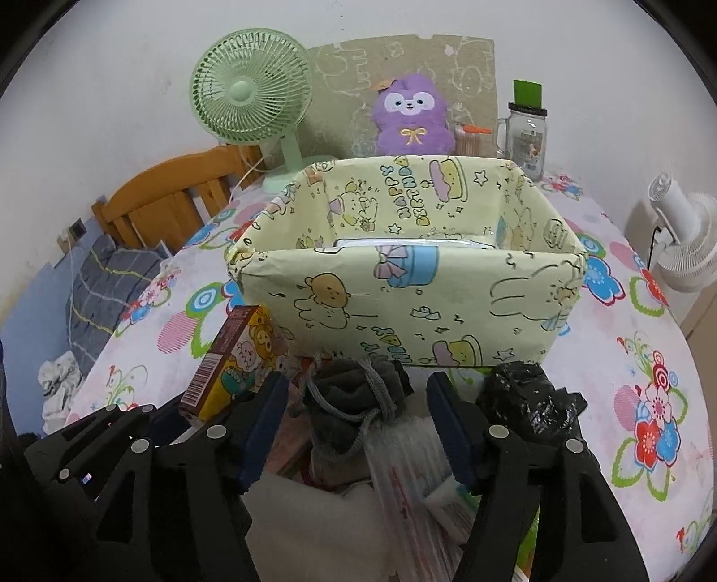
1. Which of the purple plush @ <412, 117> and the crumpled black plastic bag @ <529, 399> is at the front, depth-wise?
The crumpled black plastic bag.
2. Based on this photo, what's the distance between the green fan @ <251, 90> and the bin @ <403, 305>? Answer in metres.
Roughly 0.395 m in a straight line.
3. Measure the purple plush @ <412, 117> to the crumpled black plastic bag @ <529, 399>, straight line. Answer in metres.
~0.457 m
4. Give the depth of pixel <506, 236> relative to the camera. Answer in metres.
It's roughly 0.209 m from the lens.
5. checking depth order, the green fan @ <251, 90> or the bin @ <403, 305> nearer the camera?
The bin is closer to the camera.
